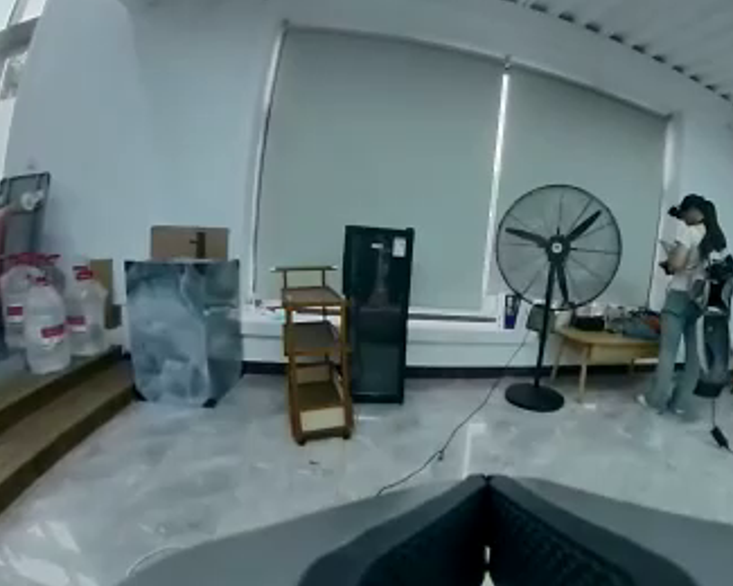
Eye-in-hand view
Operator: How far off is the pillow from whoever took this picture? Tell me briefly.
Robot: The camera can't see the pillow from here.
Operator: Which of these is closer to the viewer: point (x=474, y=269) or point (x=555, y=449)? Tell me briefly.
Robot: Of point (x=474, y=269) and point (x=555, y=449), nearest the camera position is point (x=555, y=449).
